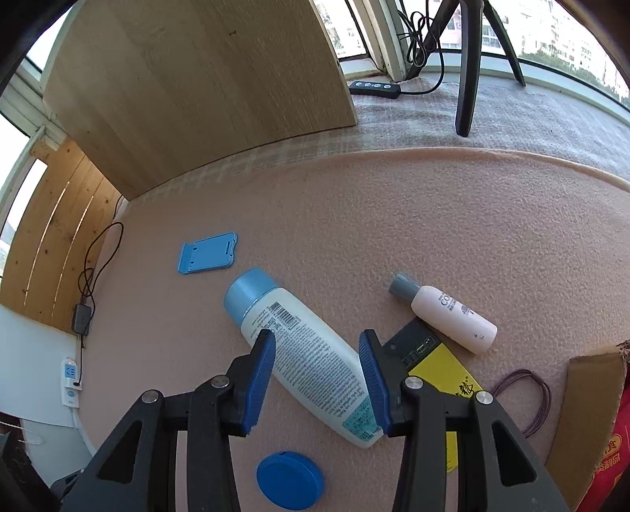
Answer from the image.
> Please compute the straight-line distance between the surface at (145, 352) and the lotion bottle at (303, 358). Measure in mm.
231 mm
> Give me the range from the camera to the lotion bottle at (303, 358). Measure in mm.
134 mm
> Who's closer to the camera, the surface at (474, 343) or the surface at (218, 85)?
The surface at (474, 343)
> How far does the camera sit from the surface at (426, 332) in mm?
136 mm
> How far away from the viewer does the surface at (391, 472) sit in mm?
111 mm
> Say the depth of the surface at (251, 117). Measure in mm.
237 mm
